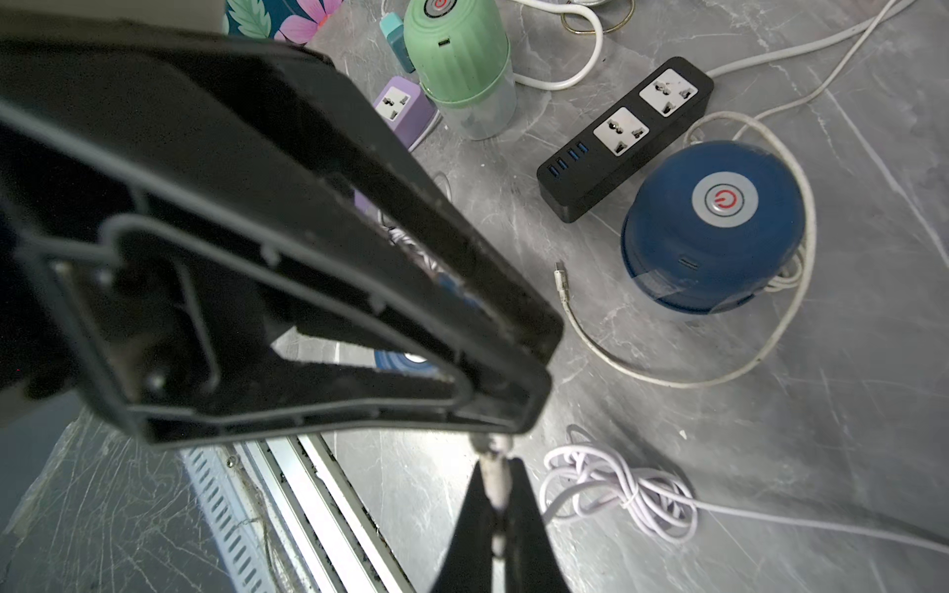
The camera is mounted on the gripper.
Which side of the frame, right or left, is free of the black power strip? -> Left.
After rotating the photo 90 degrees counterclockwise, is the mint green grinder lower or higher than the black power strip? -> Lower.
